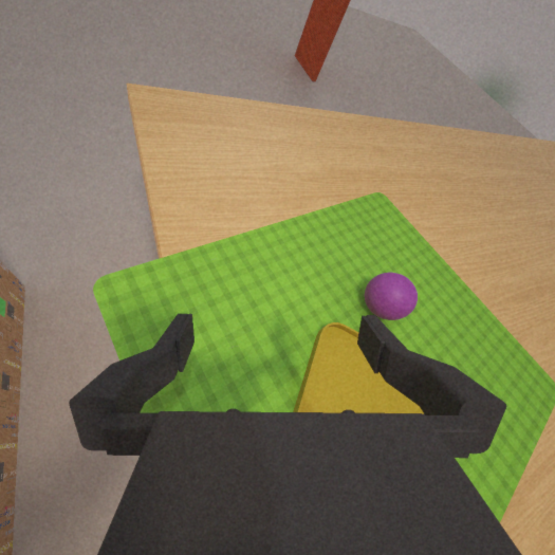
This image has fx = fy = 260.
From the tips of the fingers, how far forward along the approach axis is the ball? No need to be exact. -> 139 mm
What's the left-right separation from the fingertips to the ball? No need to be exact. -> 134 mm to the right
What left/right and up/down correction puts the spot at pixel 364,193 dead ahead of the jaws? No need to be exact. -> 172 mm to the right and 49 mm up
Is the arm lined up on the spot at pixel 314,285, give or take 40 mm? Answer yes or no. -> No
300 mm forward along the gripper axis — would that still leave it short of the spot at pixel 244,297? Answer yes or no. -> No
Looking at the gripper, is the spot at pixel 244,297 off to its left or its right? -> Left
Tell me the distance from the viewpoint to the spot at pixel 314,285. No need to be exact. -> 326 mm
How far ahead, along the approach direction, is the spot at pixel 364,193 from the gripper fingers? No need to be exact. -> 354 mm
